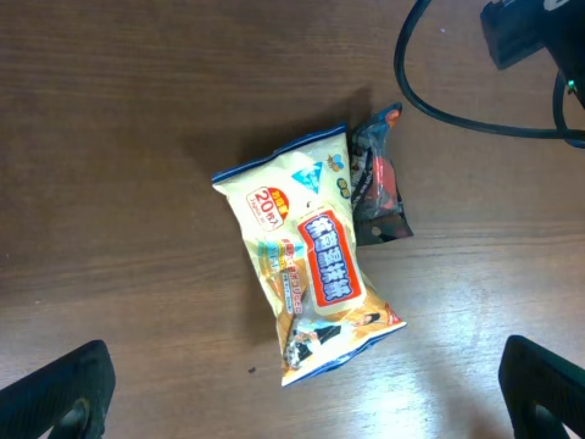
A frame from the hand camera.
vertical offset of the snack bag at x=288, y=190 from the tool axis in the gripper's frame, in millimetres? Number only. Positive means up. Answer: -61
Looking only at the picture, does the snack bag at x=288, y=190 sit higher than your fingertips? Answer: yes
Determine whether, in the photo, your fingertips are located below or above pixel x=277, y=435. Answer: above
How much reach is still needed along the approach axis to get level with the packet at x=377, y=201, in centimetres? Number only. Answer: 28.0
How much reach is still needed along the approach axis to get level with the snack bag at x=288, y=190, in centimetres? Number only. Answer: 26.3
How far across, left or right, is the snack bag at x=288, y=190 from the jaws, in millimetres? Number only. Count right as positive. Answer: -19
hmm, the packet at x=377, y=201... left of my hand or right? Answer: right
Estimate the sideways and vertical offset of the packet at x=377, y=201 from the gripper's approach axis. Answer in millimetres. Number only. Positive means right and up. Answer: [65, -79]
